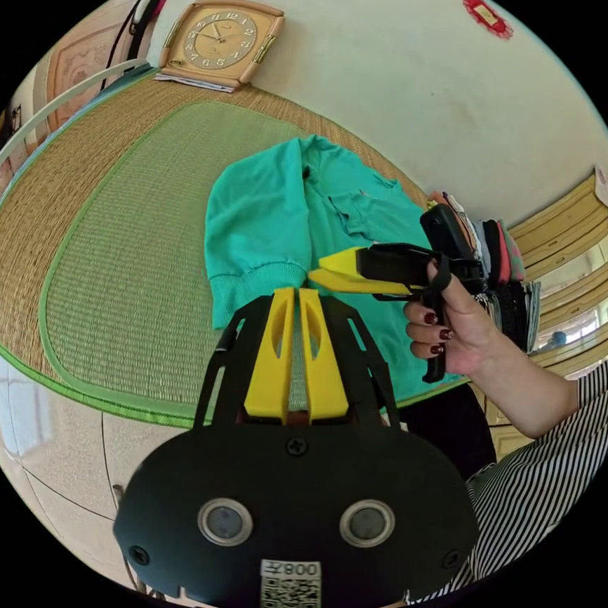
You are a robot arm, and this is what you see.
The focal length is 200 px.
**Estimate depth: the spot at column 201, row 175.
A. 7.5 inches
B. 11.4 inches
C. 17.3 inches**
B

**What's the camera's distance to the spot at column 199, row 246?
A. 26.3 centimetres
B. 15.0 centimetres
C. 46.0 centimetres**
A

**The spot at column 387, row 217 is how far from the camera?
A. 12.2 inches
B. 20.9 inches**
B

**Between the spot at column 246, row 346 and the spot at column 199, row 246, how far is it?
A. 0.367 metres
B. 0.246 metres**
B

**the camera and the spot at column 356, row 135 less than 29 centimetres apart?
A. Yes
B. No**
B

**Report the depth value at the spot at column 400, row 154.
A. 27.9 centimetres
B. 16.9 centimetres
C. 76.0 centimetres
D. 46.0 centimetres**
C

